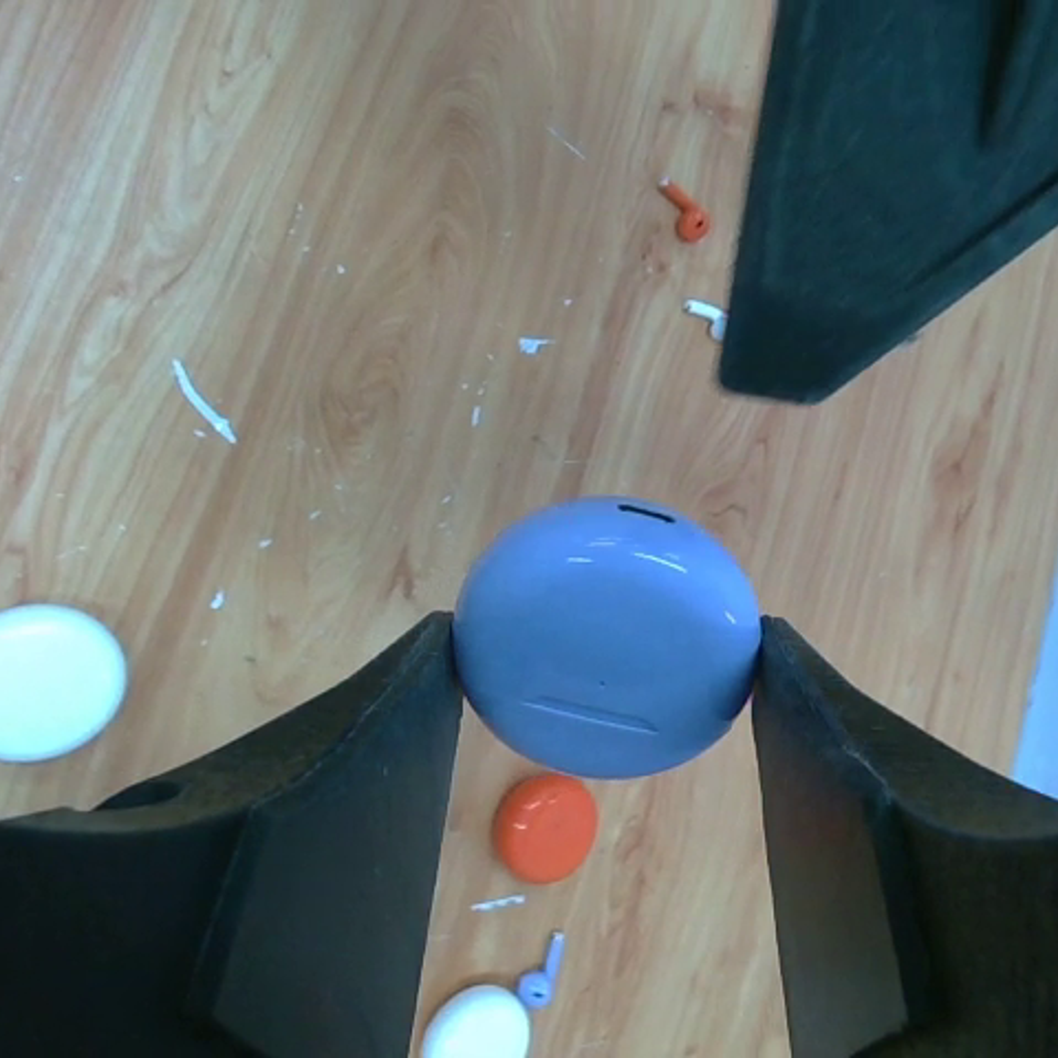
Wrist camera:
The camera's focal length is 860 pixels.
Edge to edge, the lilac charging case at <605, 633> spans 5 cm.
The camera is separated from the lilac charging case at <605, 633> by 13 cm.
